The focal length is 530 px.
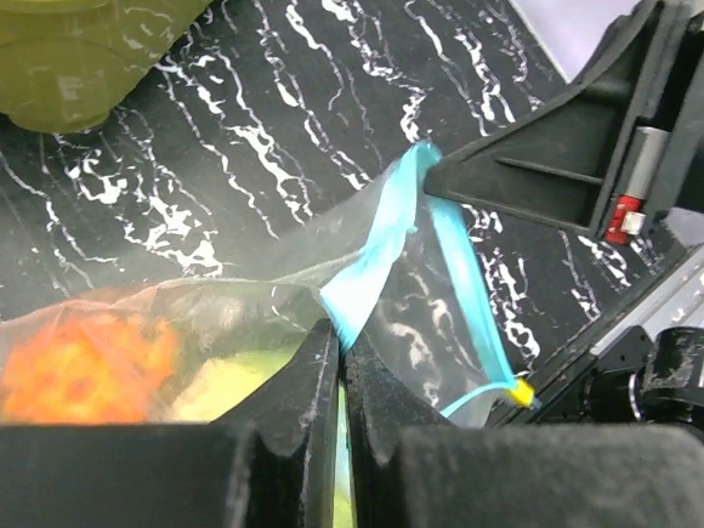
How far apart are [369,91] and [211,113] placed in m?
0.16

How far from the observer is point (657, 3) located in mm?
207

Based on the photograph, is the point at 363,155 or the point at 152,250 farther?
the point at 363,155

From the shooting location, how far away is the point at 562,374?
0.50m

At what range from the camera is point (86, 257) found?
0.38m

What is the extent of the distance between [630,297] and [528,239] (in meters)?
0.14

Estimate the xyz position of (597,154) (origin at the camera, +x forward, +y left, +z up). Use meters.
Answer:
(0.231, -0.108, 0.048)

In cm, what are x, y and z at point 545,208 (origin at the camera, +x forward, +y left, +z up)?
(23.9, -8.8, 2.5)

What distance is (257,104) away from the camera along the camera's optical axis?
1.538 ft

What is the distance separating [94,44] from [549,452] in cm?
35.1

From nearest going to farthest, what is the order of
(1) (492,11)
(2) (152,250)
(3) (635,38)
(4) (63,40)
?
(3) (635,38)
(4) (63,40)
(2) (152,250)
(1) (492,11)

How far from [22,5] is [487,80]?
0.47m

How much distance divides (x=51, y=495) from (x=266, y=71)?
19.44 inches

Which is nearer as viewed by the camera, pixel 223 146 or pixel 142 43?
pixel 142 43

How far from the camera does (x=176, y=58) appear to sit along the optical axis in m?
0.45

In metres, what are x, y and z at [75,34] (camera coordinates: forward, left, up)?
(0.289, 0.153, 0.127)

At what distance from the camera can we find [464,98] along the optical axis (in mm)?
566

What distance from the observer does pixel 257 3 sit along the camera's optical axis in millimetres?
503

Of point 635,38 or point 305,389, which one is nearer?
point 305,389

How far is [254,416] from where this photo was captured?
83mm

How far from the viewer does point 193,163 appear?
1.408 feet

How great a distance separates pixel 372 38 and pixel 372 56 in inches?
0.92

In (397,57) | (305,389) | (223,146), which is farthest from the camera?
(397,57)
